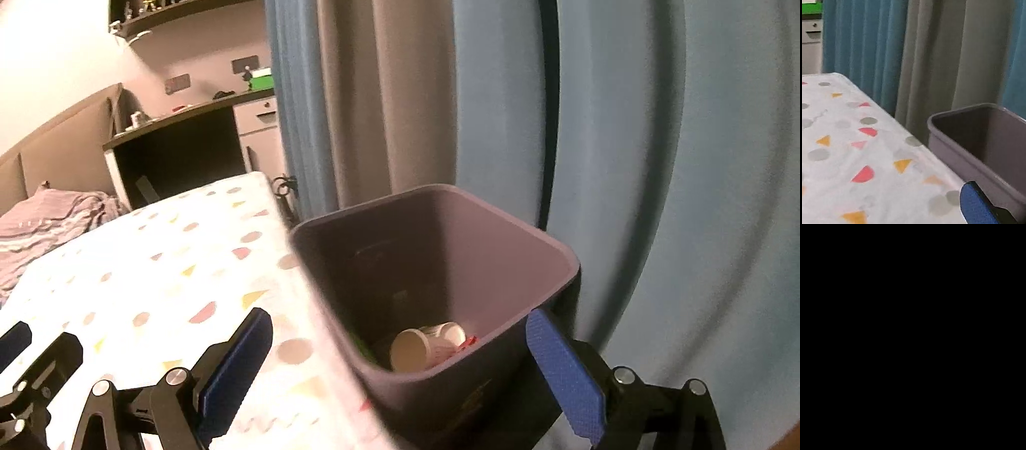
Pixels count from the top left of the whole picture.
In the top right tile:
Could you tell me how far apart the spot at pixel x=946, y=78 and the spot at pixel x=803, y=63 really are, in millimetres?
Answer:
approx. 1085 mm
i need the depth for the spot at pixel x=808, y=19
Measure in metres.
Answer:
approx. 1.223 m
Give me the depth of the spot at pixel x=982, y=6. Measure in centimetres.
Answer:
approx. 45.1 cm
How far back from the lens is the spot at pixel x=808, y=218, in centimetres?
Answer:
approx. 21.0 cm
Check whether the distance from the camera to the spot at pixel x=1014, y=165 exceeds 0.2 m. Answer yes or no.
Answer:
yes
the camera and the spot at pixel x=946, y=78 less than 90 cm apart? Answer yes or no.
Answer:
yes
